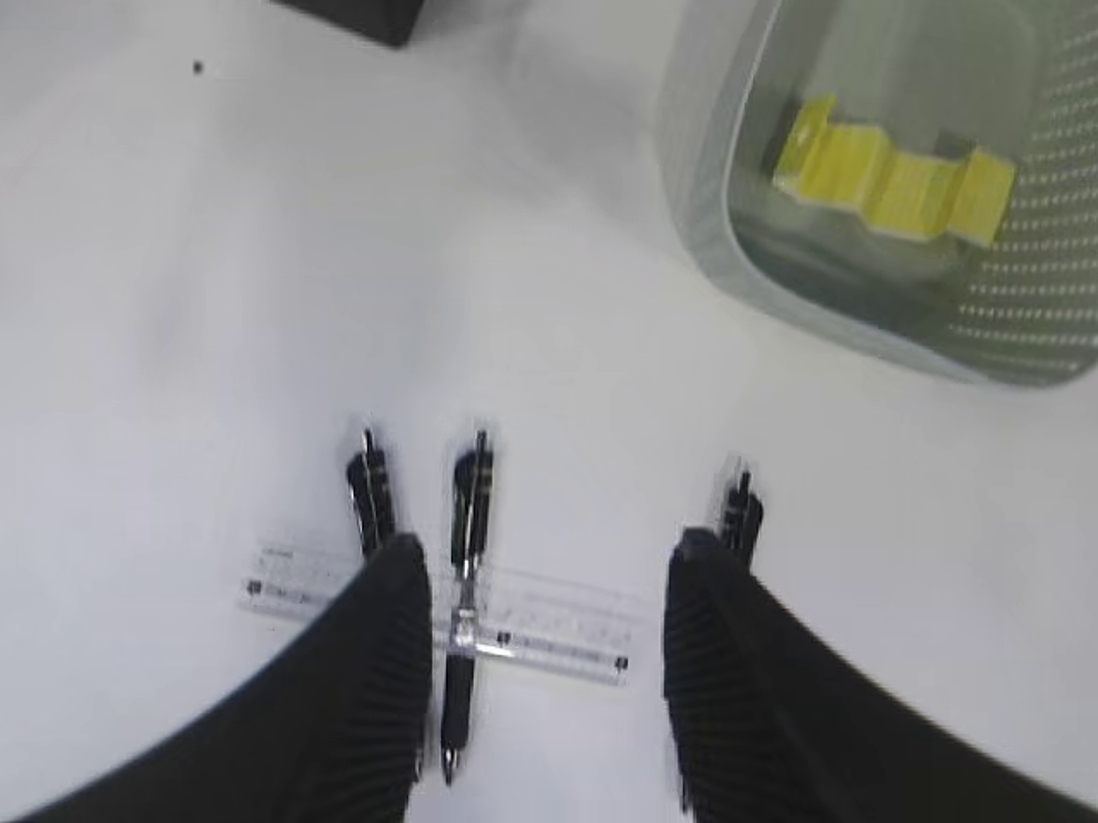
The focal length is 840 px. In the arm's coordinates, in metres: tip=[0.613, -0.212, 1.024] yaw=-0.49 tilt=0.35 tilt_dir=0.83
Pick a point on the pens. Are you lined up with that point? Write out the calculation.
Pens: pixel (464, 594)
Spot straight below the gripper: (483, 390)
Gap right in the image ≈ -0.009 m
Gap up in the image ≈ -0.082 m
Image right, in the arm's axes = (cos(yaw), sin(yaw)) = (cos(-0.49), sin(-0.49)) = (0.882, -0.471)
Image up, in the arm's axes = (-sin(yaw), cos(yaw)) = (0.471, 0.882)
Move = gap right × image right + gap up × image up = -0.009 × (0.882, -0.471) + (-0.082) × (0.471, 0.882) = (-0.047, -0.068) m
New position = tip + move = (0.613, -0.212) + (-0.047, -0.068) = (0.566, -0.280) m
Distance to move = √((-0.047)² + (-0.068)²) = 0.083 m
Lined up (within 0.02 m)? 0.083 ≥ 0.02, so no
